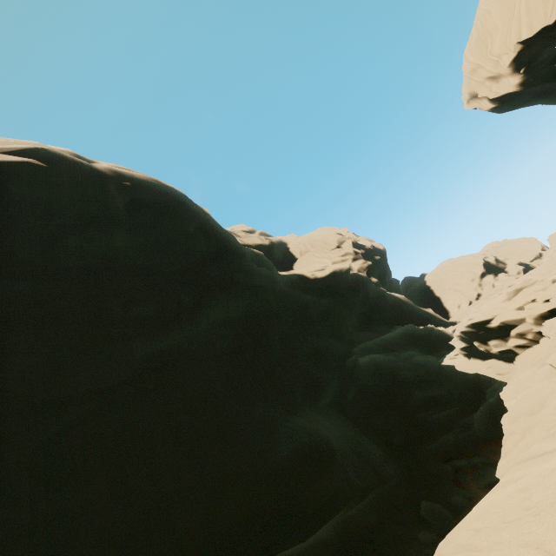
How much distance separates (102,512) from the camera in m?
11.2

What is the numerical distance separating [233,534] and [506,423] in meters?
11.4

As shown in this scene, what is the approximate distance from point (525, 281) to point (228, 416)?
54.3 ft

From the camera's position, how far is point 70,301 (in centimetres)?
1599

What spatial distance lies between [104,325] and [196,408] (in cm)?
736

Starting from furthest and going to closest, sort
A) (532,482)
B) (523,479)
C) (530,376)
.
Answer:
(530,376), (523,479), (532,482)

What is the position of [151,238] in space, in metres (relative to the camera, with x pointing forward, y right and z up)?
(22.88, -10.40, 3.25)

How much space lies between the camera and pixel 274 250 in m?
62.8

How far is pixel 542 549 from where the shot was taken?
9.51 ft

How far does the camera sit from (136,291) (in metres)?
19.2

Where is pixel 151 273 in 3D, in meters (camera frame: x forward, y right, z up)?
(21.00, -9.55, 0.36)

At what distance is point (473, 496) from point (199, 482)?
17782 millimetres

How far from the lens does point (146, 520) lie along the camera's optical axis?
450 inches

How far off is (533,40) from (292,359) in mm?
27649

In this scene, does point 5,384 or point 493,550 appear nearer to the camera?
point 493,550

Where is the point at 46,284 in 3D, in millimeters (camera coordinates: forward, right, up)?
(15492, -12902, -363)

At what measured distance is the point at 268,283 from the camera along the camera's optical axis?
94.5 feet

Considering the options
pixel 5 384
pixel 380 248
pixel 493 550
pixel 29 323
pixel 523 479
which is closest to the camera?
pixel 493 550

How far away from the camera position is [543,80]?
2081 centimetres

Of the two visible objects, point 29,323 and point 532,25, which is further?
point 532,25

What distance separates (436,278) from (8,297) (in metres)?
61.7

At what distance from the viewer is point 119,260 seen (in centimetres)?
2084

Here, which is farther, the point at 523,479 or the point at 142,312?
the point at 142,312
